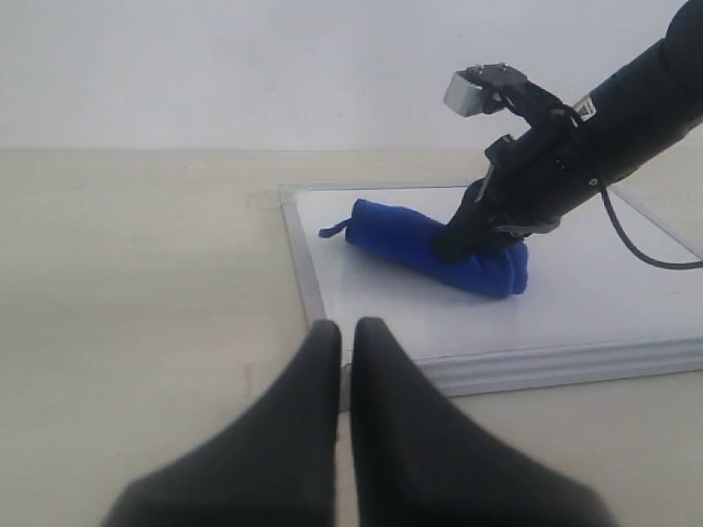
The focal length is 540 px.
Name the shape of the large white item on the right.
Flat rectangle
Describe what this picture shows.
A black robot gripper holds a bunched blue cloth on a white board with a grey frame, which lies on a pale tabletop, while dark gripper fingers show at the bottom.
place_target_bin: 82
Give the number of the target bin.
82
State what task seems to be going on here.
Possibly wiping with a blue cloth
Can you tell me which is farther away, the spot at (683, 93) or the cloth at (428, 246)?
The cloth at (428, 246)
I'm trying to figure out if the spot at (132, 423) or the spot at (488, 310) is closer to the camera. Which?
The spot at (132, 423)
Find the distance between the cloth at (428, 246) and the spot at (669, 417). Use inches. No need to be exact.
Approximately 8 inches
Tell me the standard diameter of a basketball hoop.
18 inches (about 46 cm)
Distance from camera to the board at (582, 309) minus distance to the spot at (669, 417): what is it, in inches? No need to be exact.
Approximately 3 inches
